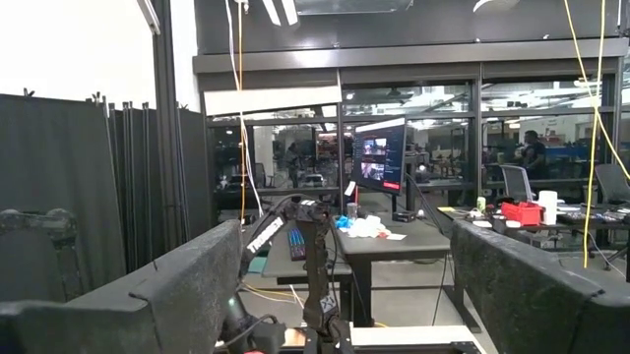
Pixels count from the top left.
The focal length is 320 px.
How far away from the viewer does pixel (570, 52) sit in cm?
~337 cm
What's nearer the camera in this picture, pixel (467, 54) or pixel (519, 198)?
pixel (519, 198)
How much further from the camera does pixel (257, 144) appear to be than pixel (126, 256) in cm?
~118 cm
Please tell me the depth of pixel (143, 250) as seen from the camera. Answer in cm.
~264 cm
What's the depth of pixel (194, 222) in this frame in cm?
~307 cm
